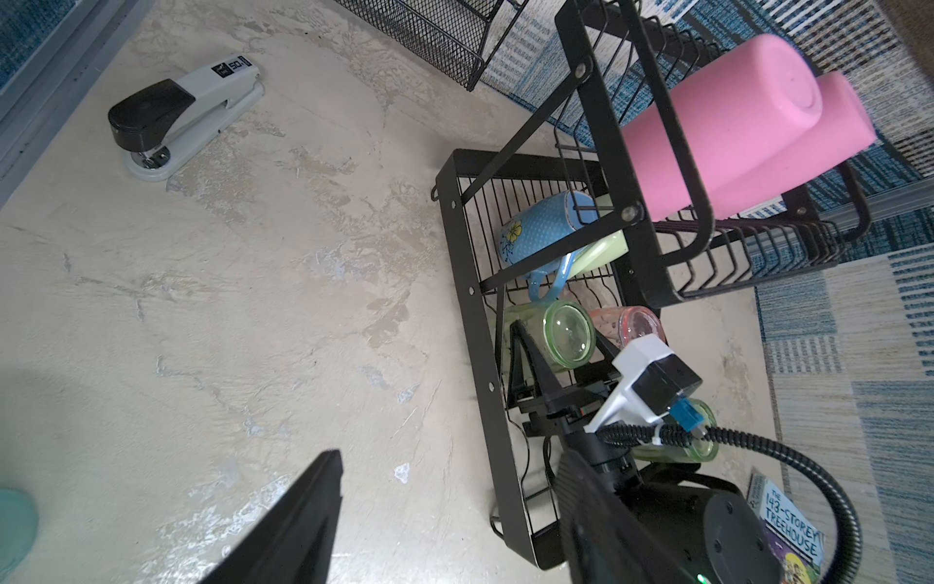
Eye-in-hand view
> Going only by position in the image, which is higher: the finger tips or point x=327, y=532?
The finger tips are higher in the image.
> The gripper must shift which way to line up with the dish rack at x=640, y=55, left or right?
Right, as far as I can tell.
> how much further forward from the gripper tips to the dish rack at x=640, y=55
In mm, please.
156 millimetres ahead.
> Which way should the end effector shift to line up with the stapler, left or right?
For the stapler, it's left.
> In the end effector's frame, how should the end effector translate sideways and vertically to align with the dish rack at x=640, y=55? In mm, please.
Move the gripper 107 millimetres right and 113 millimetres up.
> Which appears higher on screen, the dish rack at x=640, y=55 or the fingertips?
In the photo, the dish rack at x=640, y=55 appears higher than the fingertips.
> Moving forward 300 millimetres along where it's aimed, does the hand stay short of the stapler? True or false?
False
